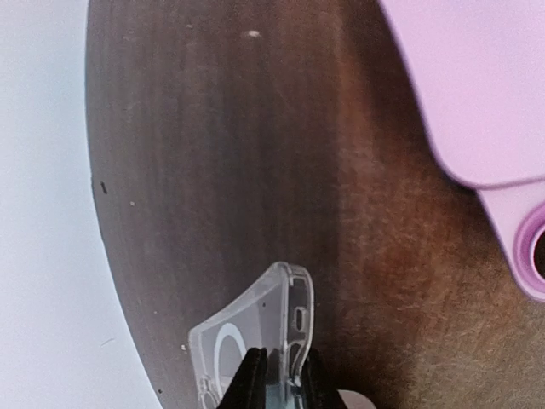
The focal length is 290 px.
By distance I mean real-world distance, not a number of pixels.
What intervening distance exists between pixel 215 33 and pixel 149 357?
373 mm

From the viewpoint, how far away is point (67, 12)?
0.24 metres

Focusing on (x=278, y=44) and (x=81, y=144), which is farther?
(x=81, y=144)

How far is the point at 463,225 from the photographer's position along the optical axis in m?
0.08

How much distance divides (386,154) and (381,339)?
7.4 cm

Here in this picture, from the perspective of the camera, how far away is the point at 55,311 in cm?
29.8

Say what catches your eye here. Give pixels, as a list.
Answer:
- clear case [256,327]

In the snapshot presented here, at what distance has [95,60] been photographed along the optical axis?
9.40 inches

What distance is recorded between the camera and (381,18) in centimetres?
7.8

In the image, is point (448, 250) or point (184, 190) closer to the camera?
point (448, 250)

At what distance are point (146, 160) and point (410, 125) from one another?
0.18 metres

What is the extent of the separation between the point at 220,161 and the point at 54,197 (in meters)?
0.30

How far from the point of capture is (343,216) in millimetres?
106

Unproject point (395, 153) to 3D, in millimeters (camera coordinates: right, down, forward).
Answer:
(38, -20, 89)

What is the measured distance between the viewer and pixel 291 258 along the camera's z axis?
0.13 metres

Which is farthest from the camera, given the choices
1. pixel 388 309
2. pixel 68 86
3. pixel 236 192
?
pixel 68 86

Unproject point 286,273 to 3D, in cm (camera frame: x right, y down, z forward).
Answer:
(0.3, 2.8, 12.9)

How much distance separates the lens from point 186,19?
13.6 cm
